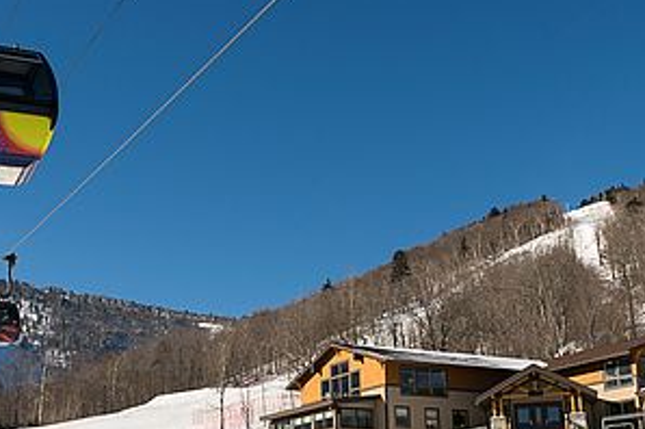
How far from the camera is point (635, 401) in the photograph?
155 ft

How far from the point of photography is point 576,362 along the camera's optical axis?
5125 centimetres

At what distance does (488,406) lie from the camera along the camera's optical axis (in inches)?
1944

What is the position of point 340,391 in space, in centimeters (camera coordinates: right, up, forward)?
(114, -1084, 5271)

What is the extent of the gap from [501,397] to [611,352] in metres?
7.00

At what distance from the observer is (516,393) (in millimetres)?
47473

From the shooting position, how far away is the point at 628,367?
48.1 meters

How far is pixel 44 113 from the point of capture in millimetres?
12535

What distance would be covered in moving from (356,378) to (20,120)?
41.0 meters

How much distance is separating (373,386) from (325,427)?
3741 millimetres

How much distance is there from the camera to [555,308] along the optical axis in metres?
77.9

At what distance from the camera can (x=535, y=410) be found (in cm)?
4748

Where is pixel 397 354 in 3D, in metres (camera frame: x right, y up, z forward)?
(4.32, -8.09, 49.69)

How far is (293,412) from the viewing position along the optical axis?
50971 mm

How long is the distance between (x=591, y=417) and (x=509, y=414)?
456cm

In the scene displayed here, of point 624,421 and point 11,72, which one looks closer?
point 11,72

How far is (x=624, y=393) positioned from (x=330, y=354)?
17704 mm

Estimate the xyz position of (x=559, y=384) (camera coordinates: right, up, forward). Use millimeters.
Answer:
(13008, -9342, 46985)

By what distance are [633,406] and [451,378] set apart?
10.2 m
